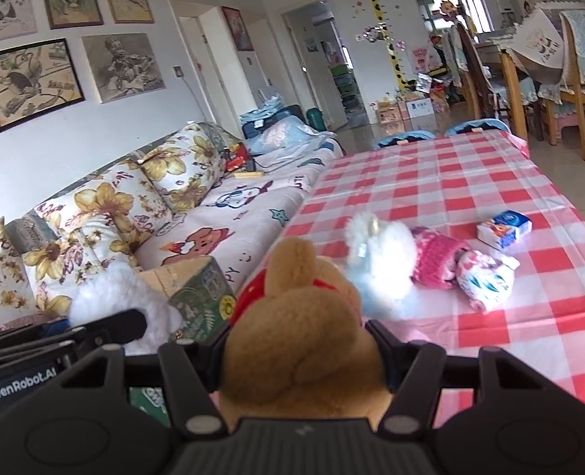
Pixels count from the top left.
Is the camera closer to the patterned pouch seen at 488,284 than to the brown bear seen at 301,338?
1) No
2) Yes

1

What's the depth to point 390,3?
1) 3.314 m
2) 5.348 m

1

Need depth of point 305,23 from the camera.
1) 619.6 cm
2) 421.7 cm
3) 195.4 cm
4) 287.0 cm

2

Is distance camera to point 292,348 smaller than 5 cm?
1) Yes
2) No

2

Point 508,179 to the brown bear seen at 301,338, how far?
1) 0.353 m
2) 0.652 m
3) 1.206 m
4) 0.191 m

2

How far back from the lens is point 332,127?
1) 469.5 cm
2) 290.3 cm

1

